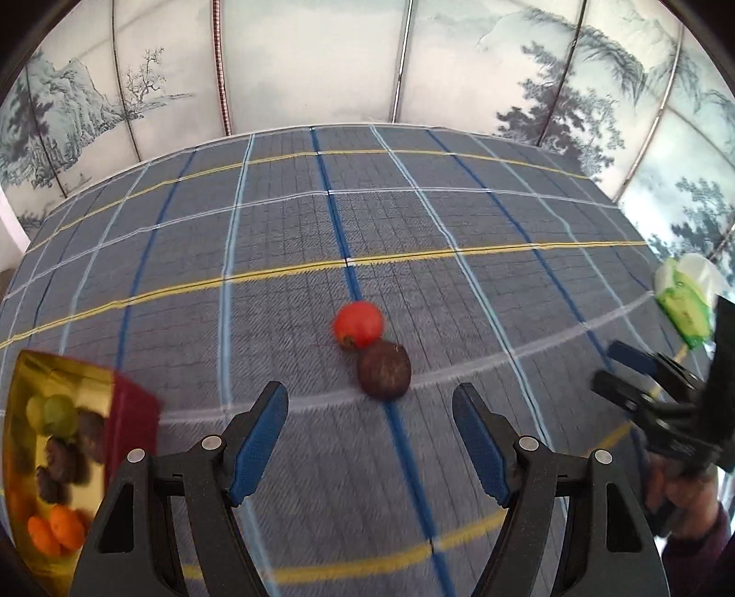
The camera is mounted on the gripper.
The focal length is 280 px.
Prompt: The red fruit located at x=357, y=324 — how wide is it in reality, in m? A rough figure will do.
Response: 0.03

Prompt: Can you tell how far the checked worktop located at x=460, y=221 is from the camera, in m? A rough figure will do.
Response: 0.28

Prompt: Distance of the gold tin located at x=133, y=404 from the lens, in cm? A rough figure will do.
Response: 12

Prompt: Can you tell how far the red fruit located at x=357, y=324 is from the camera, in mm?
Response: 174

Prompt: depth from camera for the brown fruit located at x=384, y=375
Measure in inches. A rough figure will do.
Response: 6

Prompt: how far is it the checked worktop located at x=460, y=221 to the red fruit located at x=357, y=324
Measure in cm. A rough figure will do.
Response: 19

